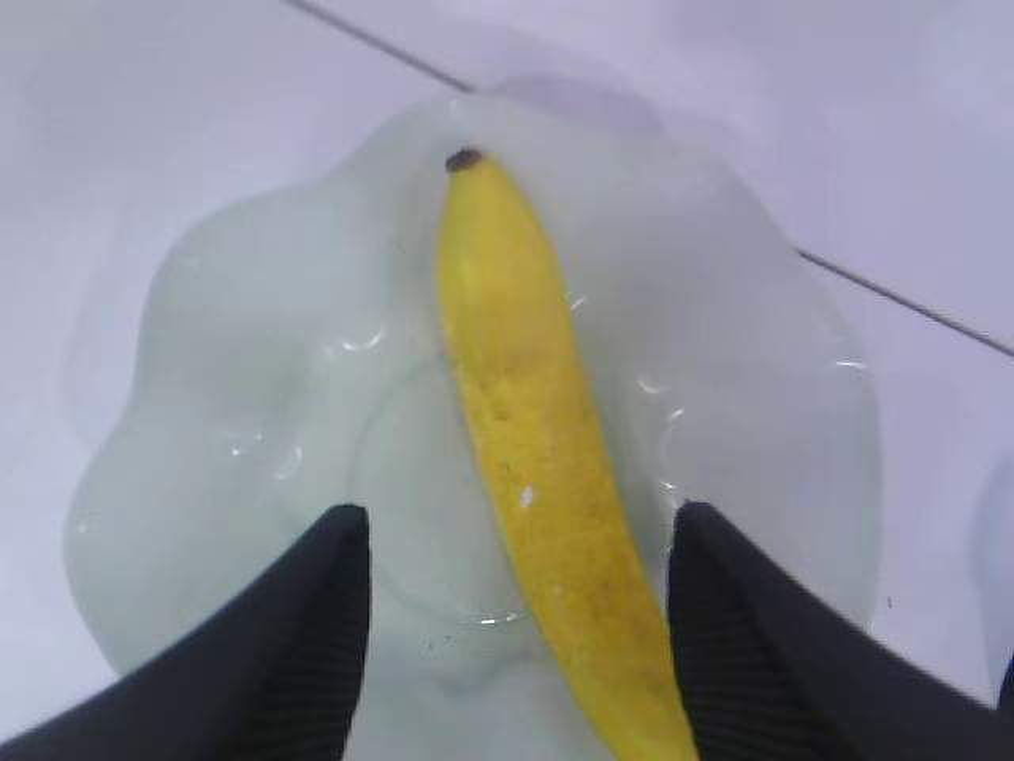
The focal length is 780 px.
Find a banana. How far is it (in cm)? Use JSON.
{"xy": [518, 371], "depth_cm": 21.4}
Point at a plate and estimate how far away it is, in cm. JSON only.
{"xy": [293, 395], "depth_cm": 23.5}
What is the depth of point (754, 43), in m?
0.272
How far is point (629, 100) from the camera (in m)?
0.261
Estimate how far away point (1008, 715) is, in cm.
29.6
